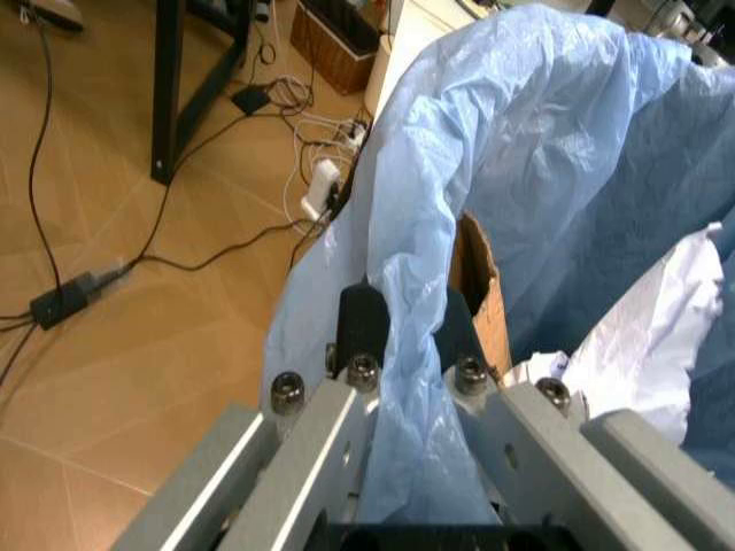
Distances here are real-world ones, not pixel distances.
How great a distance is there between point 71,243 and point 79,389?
0.320 meters

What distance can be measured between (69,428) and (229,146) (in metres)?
0.873

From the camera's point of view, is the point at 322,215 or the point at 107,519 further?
the point at 322,215

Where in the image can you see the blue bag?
(551, 137)

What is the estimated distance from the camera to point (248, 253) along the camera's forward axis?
1.188 m

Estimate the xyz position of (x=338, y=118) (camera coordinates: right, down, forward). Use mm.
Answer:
(-136, -589, 1816)

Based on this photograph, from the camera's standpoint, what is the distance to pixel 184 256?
108.3cm

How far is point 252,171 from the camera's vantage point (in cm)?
138.0

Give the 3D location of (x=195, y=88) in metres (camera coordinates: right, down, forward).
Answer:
(-0.676, -0.568, 1.466)

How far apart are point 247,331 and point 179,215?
36.5cm

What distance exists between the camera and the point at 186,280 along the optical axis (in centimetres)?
104.9

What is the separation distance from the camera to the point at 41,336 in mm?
829

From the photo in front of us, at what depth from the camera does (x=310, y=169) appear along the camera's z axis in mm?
1535

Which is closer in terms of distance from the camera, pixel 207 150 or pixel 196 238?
pixel 196 238

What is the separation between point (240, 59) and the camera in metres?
1.613

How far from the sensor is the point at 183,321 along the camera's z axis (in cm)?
98.9

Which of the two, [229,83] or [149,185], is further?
[229,83]

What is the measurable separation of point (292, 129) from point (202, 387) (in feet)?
3.198
